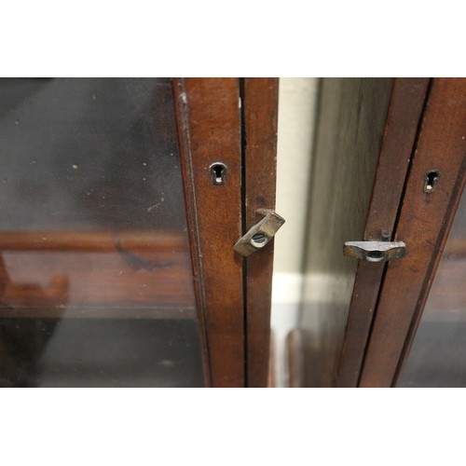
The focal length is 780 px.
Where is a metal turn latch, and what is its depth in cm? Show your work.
Location: (375, 250)
Opposite edges: (343, 250), (405, 251)
Size in pixels = sqrt((405 - 343)**2 + (251 - 250)**2) = 62 px
Actual size ~ 4.4 cm
Depth = focal length * actual size / size in pixels = 780 * 4.4 / 62 = 55.4 cm
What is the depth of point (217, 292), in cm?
60.1
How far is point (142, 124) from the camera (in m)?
0.51
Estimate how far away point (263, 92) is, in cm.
48.3
